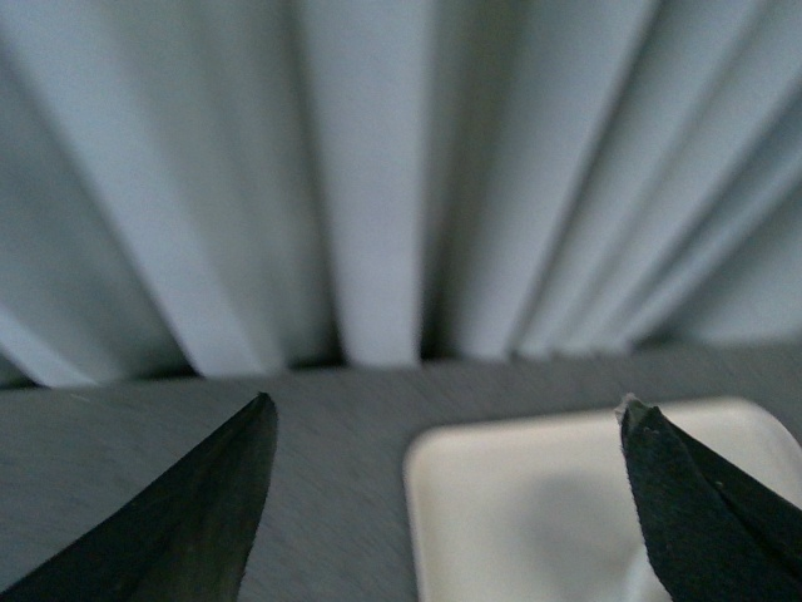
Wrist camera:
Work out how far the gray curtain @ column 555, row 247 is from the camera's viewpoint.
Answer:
Roughly 33.9 centimeters.
